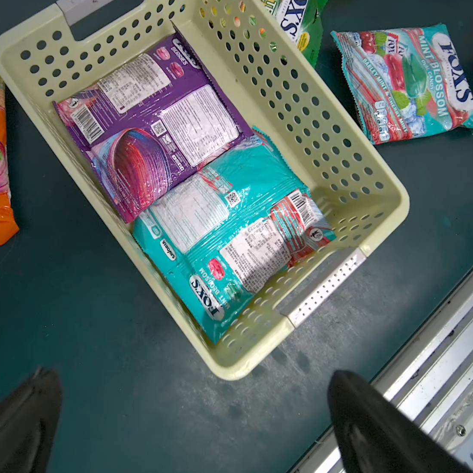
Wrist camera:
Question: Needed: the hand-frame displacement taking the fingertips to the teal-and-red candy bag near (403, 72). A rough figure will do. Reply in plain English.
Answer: Move 24 cm right, 8 cm up and 30 cm forward.

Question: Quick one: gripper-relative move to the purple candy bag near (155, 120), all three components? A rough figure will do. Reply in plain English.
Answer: The move is 4 cm left, 5 cm up and 23 cm forward.

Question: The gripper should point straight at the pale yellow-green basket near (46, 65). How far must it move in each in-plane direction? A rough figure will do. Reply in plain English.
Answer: Just 13 cm left and 9 cm up.

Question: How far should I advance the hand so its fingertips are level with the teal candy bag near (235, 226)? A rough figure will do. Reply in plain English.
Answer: I'd say 17 cm.

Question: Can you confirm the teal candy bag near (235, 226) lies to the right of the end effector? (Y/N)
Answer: Y.

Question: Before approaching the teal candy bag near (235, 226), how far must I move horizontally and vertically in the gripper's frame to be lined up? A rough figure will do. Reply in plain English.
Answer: To center the teal candy bag near (235, 226) on the tool axis, the gripper moves 4 cm right and 3 cm down.

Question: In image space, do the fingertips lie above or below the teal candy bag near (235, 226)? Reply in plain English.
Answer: The fingertips appear below the teal candy bag near (235, 226) in the picture.

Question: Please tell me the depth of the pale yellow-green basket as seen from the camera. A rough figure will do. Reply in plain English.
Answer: Maybe 25 cm.

